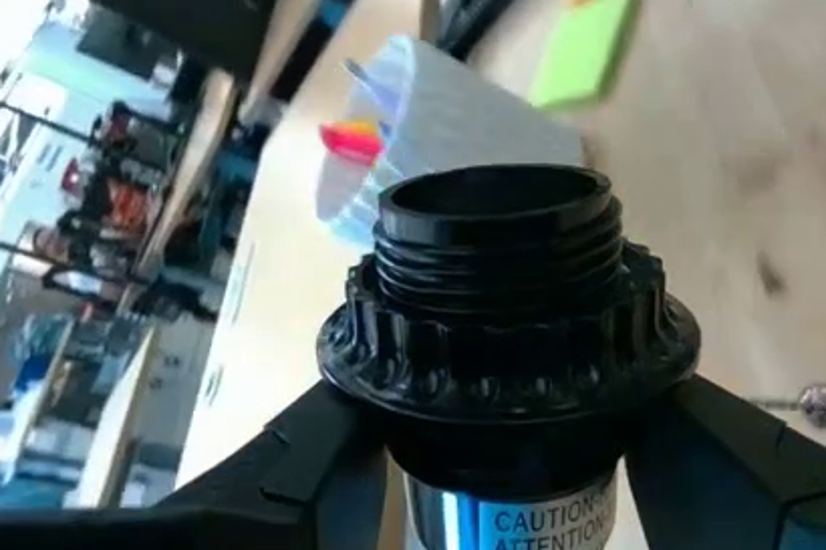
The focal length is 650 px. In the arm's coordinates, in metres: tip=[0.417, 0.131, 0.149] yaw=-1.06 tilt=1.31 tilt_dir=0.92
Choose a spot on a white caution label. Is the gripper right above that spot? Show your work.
White caution label: pixel (542, 538)
Spot straight below the gripper: (515, 377)
Gap right in the image ≈ 0.003 m
Gap up in the image ≈ -0.028 m
Image right, in the arm's axes = (cos(yaw), sin(yaw)) = (cos(-1.06), sin(-1.06)) = (0.489, -0.872)
Image up, in the arm's axes = (-sin(yaw), cos(yaw)) = (0.872, 0.489)
Move = gap right * image right + gap up * image up = 0.003 * (0.489, -0.872) + (-0.028) * (0.872, 0.489) = (-0.023, -0.016) m
Goal = tip + move = (0.417, 0.131) + (-0.023, -0.016) = (0.394, 0.115) m
Length of the move = sqrt((-0.023)^2 + (-0.016)^2) = 0.028 m
Lined up (within 0.02 m)? 0.028 >= 0.02, so no
